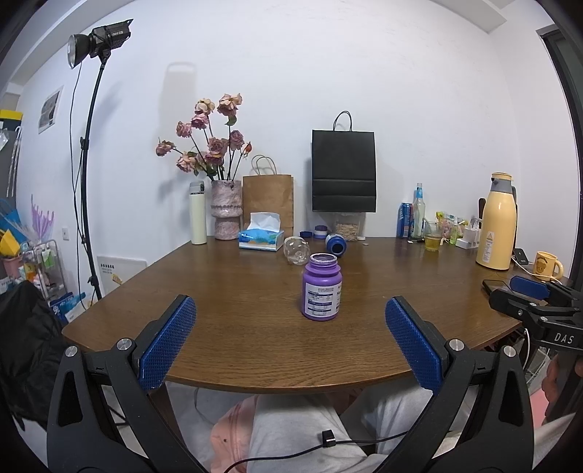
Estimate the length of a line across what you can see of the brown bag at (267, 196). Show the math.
Physical span ≈ 20.5 cm
Edges: (242, 196), (293, 196)
Apparent span = 293 - 242 = 51 px
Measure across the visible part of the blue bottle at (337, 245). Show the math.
Physical span ≈ 6.8 cm
Edges: (325, 240), (346, 249)
Apparent span = √((346 - 325)² + (249 - 240)²) = 23 px
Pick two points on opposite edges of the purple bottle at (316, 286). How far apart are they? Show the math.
Physical span ≈ 6.0 cm
Edges: (302, 286), (341, 287)
Apparent span = √((341 - 302)² + (287 - 286)²) = 39 px
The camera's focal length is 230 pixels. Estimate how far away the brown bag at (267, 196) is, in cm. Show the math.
Distance from the camera = focal length × physical span / apparent span = 230 × 20.5 / 51 = 92.5 cm
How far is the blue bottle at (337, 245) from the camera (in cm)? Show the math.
Distance from the camera = focal length × physical span / apparent span = 230 × 6.8 / 23 = 68.0 cm
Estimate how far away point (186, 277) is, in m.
0.485
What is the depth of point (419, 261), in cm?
61.5
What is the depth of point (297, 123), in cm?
88.5
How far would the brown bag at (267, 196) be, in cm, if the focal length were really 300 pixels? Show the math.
Distance from the camera = focal length × physical span / apparent span = 300 × 20.5 / 51 = 120.6 cm
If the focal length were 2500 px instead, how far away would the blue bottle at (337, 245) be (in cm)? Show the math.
Distance from the camera = focal length × physical span / apparent span = 2500 × 6.8 / 23 = 739.1 cm
